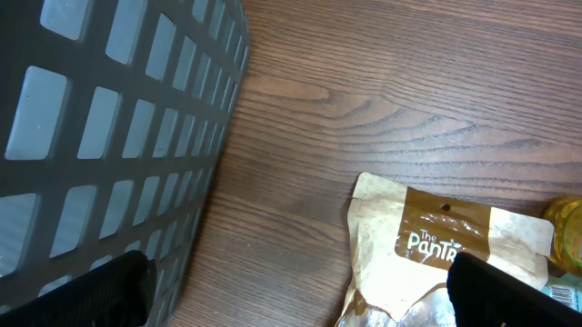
### Does the grey basket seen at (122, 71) lie left or right of the jaws?
left

### would 2 cm of forward travel leave the gripper short of the grey basket
yes

### How far do the fingertips need to slide left or right to match up with the brown snack bag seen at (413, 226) (cm)? Number only. Use signs: + is right.
10.0

### After a 24 cm push forward along its pointing axis, is the end effector still shy of the brown snack bag?
no

